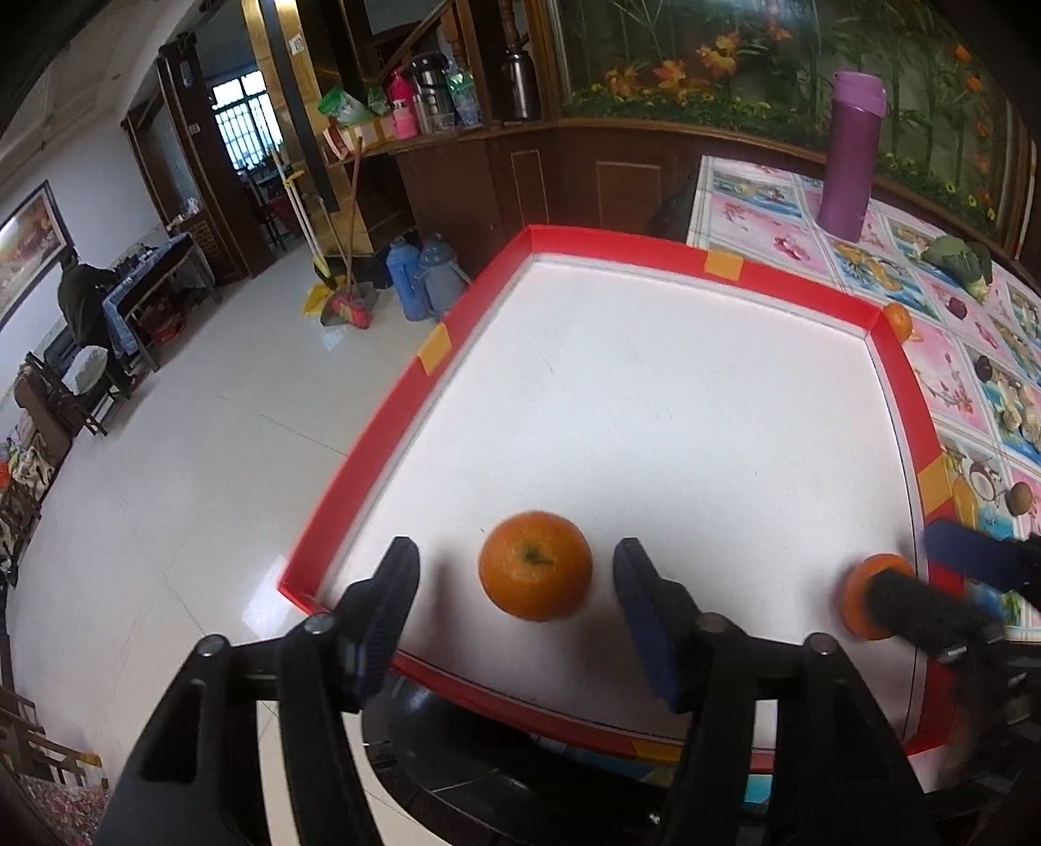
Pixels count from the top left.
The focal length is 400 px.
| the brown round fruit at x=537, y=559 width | 3 cm |
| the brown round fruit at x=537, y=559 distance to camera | 11 cm |
